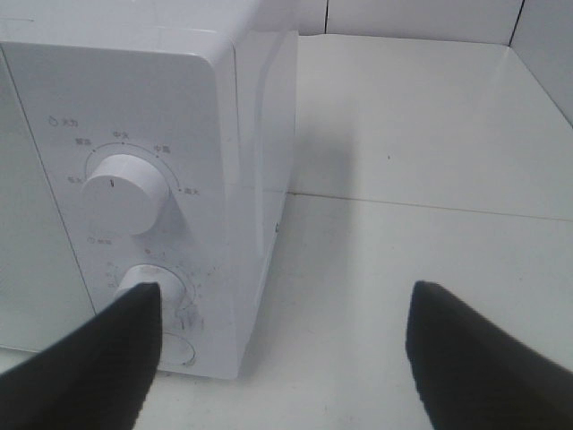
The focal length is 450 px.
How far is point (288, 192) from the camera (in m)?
0.529
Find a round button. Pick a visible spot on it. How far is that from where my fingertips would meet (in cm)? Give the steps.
Where the fingertips would meet: at (286, 313), depth ≈ 12.0 cm
Round button: at (126, 192), depth ≈ 20.8 cm
Forward = object depth - fingertip depth = 20.8 - 12.0 = 8.8 cm
Right of the fingertips ≈ -7.4 cm
Down from the fingertips ≈ -3.4 cm
Distance = √(forward² + right² + down²) = √(8.8² + (-7.4)² + (-3.4)²) = 12.0 cm
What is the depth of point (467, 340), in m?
0.089
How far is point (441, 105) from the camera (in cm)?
72.5
